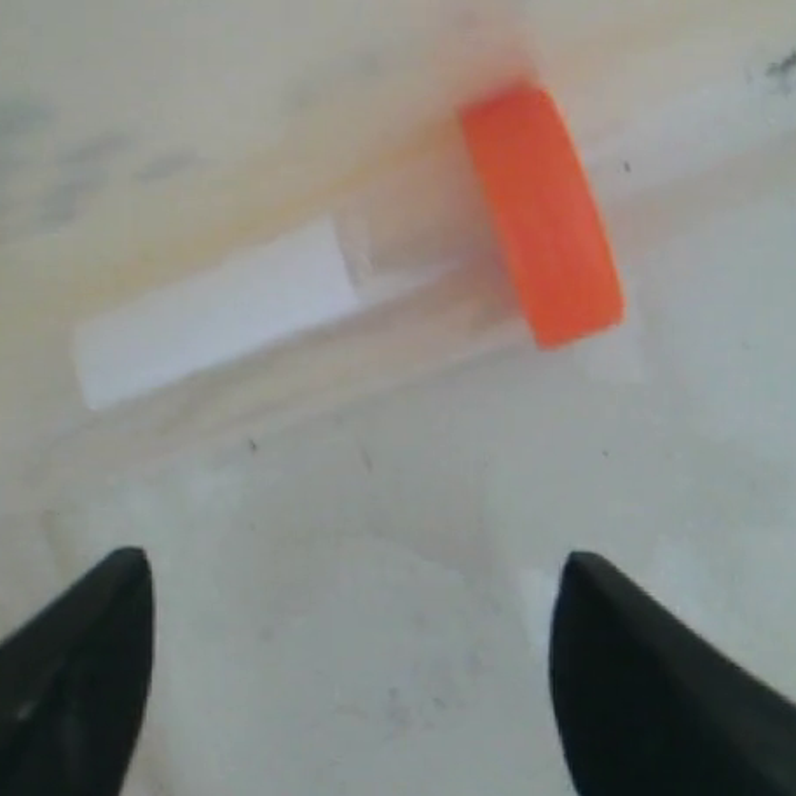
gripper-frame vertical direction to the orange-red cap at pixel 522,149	up
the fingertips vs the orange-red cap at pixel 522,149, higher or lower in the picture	lower
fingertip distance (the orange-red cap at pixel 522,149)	2.6 in
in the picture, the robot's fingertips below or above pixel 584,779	above
